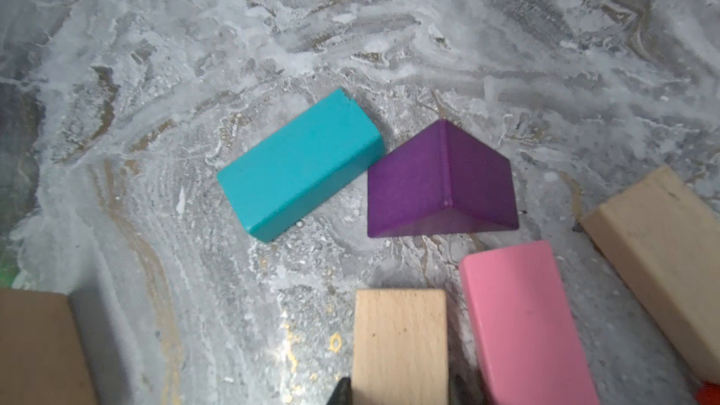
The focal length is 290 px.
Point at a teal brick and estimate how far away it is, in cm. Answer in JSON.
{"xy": [300, 164], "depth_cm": 10.8}
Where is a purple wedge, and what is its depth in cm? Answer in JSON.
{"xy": [441, 180], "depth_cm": 9.1}
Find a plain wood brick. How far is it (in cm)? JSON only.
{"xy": [399, 330], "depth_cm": 9.0}
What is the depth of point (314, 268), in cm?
11.0
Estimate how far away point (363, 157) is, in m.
0.11
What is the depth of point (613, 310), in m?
0.10
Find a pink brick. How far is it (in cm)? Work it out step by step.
Pixel: (534, 357)
Edges: (484, 381), (583, 350)
Span in pixels = √((583 - 484)² + (381 - 350)²) = 104 px
Real span ≈ 2.9 cm
Distance = focal length · real span / span in pixels = 290 · 2.9 / 104 = 8.1 cm
